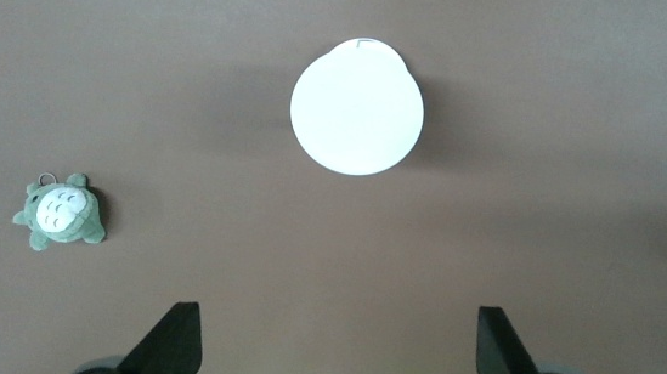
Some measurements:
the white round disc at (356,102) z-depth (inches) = 16.0
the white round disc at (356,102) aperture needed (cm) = 11.3
